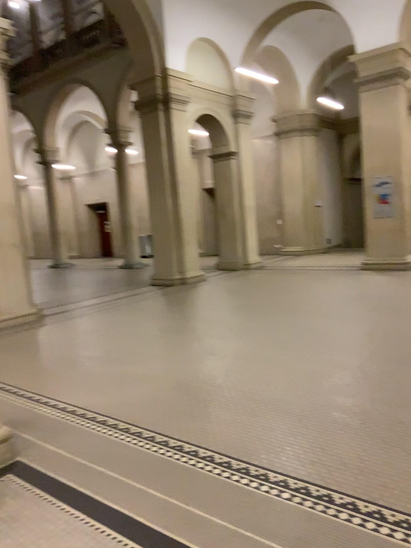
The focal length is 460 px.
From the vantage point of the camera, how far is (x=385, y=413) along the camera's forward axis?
3139mm

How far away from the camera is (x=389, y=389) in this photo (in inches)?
139

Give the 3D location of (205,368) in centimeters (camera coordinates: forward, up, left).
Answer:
(438, -97, -1)

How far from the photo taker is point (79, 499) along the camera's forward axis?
242cm

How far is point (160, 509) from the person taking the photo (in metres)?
2.28

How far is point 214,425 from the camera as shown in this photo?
10.3 feet

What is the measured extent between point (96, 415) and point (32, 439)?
49 centimetres

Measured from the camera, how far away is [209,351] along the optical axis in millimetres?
4891

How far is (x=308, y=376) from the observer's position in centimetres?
394

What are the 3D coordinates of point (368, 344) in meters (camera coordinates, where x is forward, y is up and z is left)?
(4.64, -0.78, -1.67)

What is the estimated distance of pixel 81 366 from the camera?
4668mm

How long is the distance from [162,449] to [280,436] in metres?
0.76

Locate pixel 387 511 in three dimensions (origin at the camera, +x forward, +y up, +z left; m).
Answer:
(2.13, -1.14, -0.85)

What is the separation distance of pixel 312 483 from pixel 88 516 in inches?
45.6

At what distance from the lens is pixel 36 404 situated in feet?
12.5

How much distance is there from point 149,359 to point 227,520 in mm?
2671
